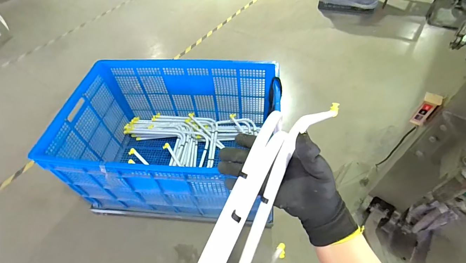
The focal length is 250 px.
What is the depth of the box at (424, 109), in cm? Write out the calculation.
Endpoints: (436, 94), (417, 125)
Actual size ≈ 12.6 cm
Apparent size = √((436 − 417)² + (125 − 94)²) = 36 px
Depth = focal length × actual size ÷ apparent size = 250 × 12.6 ÷ 36 = 87.5 cm
